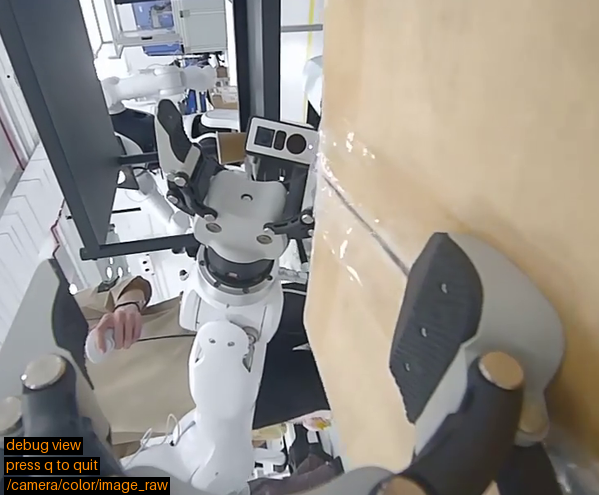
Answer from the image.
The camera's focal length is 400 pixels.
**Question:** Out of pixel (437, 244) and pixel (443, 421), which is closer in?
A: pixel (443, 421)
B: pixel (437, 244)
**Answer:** A: pixel (443, 421)

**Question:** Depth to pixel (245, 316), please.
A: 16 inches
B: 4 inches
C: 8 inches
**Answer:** A: 16 inches

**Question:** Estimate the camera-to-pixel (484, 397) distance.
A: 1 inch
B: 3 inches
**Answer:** B: 3 inches

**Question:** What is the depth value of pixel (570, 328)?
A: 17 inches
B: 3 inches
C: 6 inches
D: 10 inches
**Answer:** B: 3 inches

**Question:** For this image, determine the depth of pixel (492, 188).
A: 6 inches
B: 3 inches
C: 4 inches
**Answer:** C: 4 inches

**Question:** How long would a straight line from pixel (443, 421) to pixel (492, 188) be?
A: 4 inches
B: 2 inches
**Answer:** B: 2 inches

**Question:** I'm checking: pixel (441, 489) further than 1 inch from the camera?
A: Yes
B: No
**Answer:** A: Yes

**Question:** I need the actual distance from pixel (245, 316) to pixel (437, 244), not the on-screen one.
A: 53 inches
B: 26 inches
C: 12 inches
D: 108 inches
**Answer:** C: 12 inches

